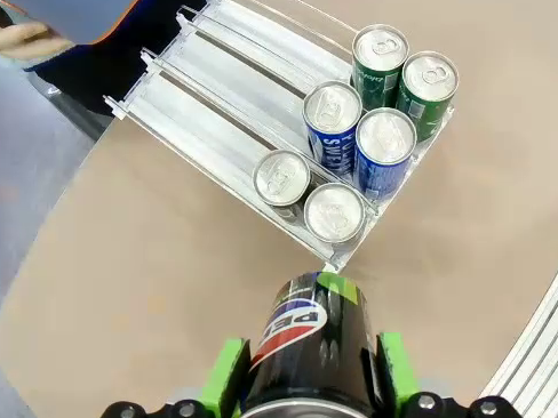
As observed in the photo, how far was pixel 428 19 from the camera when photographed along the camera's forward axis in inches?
19.57

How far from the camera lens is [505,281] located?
0.42m

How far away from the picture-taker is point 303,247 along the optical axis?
46.9 cm

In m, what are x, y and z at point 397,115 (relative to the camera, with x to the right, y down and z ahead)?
(0.099, -0.080, 0.334)

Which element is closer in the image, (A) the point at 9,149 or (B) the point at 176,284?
(B) the point at 176,284

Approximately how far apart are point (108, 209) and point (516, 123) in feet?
1.78

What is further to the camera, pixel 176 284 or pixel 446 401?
pixel 176 284

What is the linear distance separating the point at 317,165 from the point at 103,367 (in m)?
0.38

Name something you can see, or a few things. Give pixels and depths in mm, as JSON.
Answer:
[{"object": "white rack", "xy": [222, 75], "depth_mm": 525}]

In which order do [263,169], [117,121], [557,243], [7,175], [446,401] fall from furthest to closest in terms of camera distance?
[7,175] > [117,121] > [557,243] > [263,169] > [446,401]

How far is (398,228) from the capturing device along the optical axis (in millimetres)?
454

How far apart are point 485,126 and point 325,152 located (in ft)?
0.74

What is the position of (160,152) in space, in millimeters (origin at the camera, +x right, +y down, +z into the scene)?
(-156, -74, 523)

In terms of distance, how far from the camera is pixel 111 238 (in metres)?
0.51

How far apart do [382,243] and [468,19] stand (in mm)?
338

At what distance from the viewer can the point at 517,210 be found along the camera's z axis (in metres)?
0.43

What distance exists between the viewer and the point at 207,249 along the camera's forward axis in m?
0.49

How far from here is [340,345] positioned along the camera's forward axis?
0.416 ft
